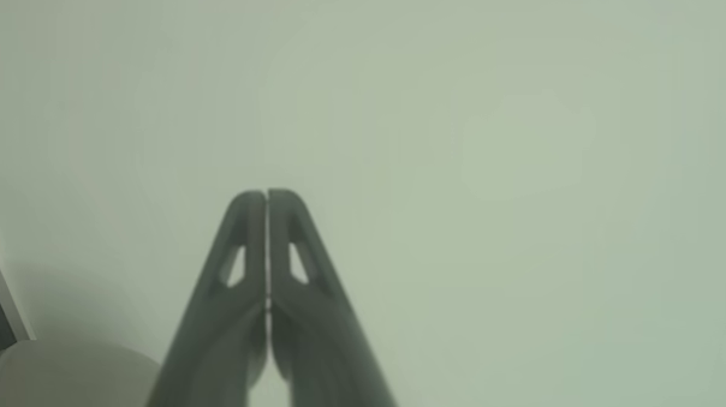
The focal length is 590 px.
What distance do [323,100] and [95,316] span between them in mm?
503

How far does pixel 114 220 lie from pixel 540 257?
59.6cm

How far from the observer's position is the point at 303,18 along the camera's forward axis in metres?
0.637

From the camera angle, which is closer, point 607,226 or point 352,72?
point 352,72

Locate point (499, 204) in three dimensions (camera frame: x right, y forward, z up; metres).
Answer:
(0.180, 0.806, -0.002)

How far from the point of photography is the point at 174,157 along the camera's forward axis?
720 millimetres

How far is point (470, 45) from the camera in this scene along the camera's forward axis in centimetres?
67.4

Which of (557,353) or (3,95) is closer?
(3,95)

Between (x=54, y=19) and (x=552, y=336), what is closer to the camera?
(x=54, y=19)

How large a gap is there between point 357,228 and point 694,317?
532 millimetres

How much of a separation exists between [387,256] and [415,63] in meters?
0.287

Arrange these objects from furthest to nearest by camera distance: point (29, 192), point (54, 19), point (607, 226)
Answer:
1. point (607, 226)
2. point (29, 192)
3. point (54, 19)

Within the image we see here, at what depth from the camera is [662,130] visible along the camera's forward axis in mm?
764

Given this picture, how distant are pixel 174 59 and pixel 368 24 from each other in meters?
0.226

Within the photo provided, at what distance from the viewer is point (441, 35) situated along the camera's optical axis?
2.178 ft

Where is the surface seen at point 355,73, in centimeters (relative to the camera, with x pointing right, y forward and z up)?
(-0.8, 68.0, 15.2)

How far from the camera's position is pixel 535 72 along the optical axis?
70.2 centimetres

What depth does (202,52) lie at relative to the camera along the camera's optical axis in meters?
0.645

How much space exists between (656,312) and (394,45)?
58.8 cm

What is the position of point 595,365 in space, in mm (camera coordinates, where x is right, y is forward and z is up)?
(364, 985, -256)

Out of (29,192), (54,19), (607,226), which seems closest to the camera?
(54,19)

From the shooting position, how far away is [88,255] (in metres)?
0.798

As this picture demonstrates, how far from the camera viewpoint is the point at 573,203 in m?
0.816
